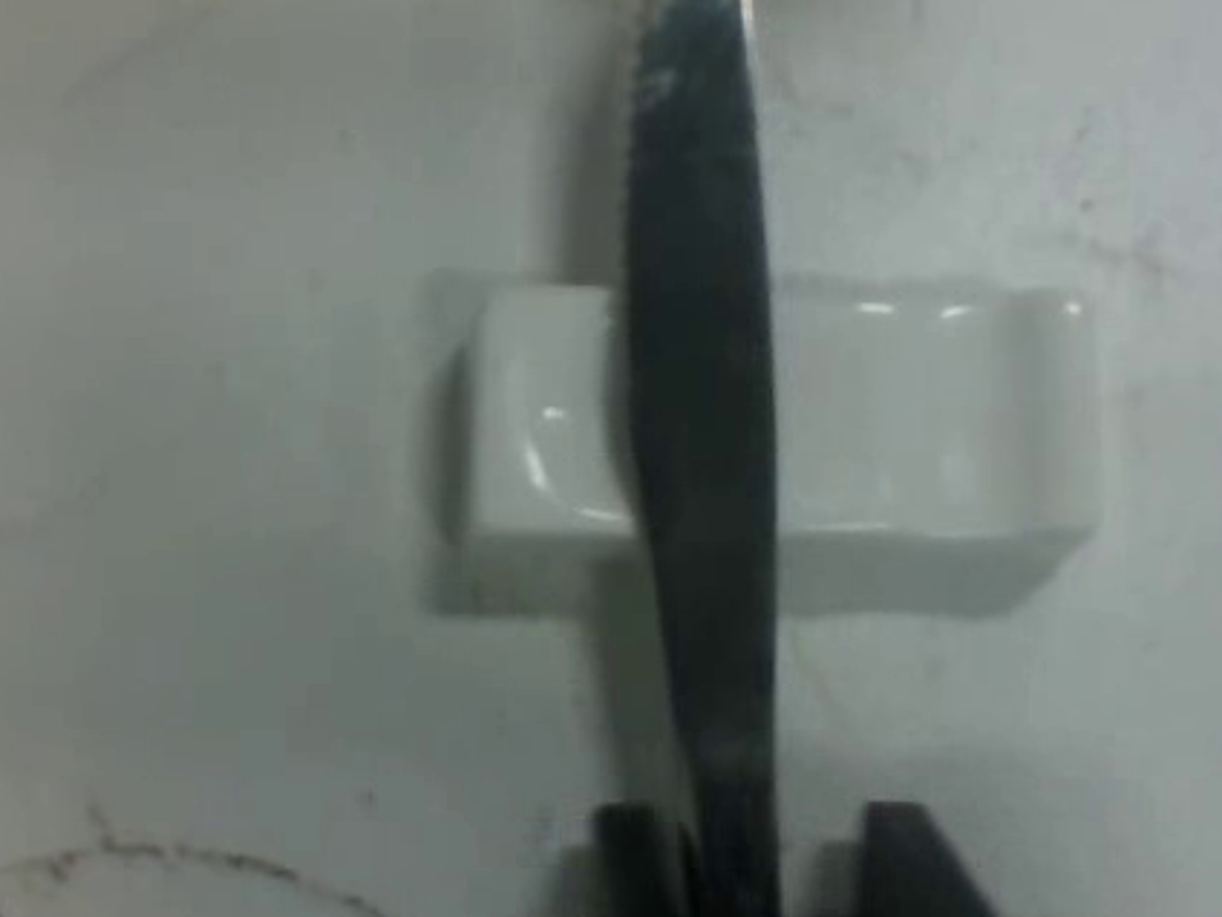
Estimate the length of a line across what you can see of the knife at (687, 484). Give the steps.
Physical size ~ 1.6 cm
Opposite edges: (634, 486), (775, 481)
Size in pixels = sqrt((775 - 634)**2 + (486 - 481)**2) = 141 px
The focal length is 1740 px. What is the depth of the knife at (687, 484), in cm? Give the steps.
Distance from the camera = focal length * physical size / size in pixels = 1740 * 1.6 / 141 = 19.7 cm
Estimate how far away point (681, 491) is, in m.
0.195
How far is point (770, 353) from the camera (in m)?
0.199
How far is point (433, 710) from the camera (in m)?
0.210
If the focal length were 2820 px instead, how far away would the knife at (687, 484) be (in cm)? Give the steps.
Distance from the camera = focal length * physical size / size in pixels = 2820 * 1.6 / 141 = 32.0 cm
